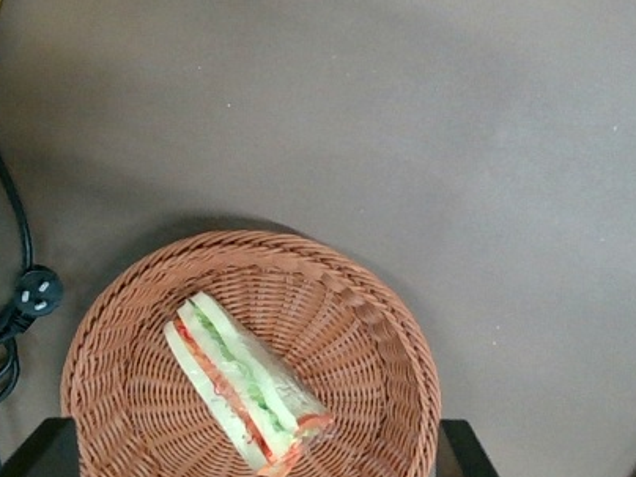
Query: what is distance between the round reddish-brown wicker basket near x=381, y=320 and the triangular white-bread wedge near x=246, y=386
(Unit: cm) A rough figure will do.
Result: approximately 12 centimeters
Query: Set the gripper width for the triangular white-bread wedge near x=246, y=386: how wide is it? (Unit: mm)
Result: approximately 58 millimeters
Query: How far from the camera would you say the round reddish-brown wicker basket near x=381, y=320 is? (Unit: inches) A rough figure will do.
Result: approximately 18 inches
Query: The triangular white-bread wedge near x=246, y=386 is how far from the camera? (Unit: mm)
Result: approximately 420 millimeters
